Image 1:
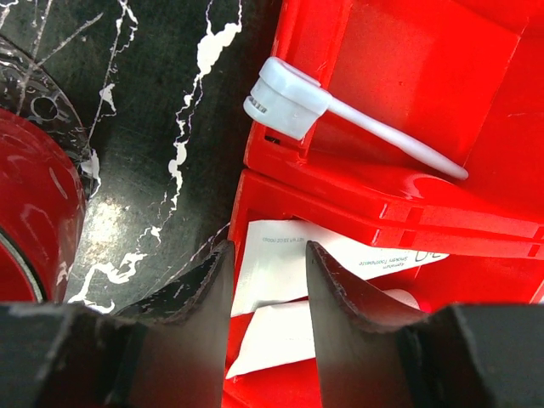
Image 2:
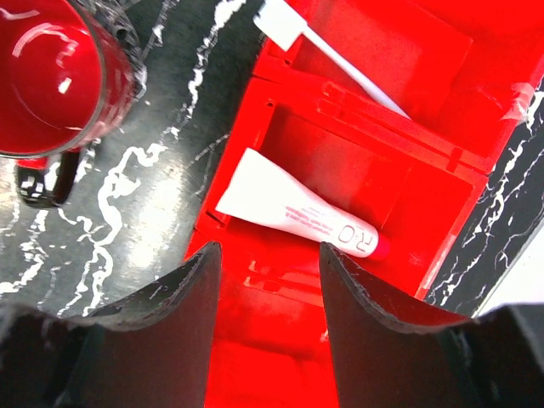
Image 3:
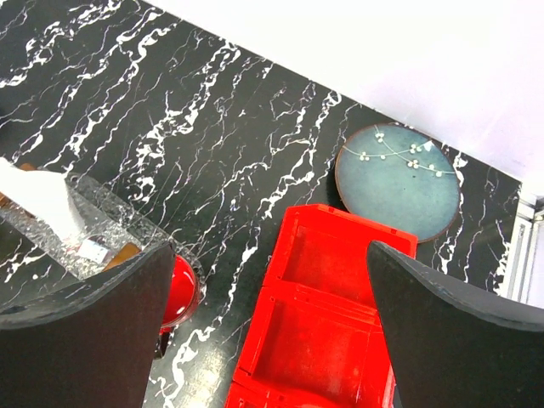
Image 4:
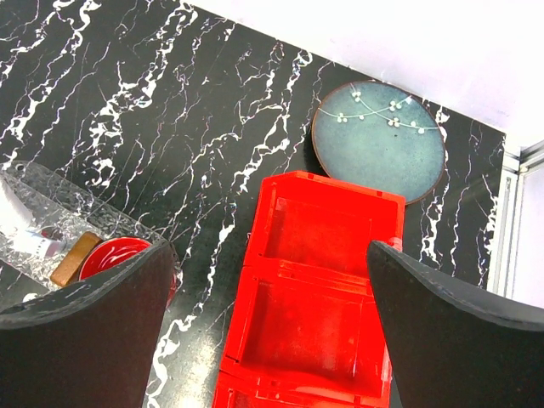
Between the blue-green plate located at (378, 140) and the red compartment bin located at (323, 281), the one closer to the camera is the red compartment bin.
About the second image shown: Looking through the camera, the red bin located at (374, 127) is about 211 millimetres away.
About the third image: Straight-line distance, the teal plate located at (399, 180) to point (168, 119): 399 millimetres.
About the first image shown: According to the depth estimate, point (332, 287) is 92 millimetres from the camera.
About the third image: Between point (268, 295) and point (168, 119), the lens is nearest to point (268, 295).
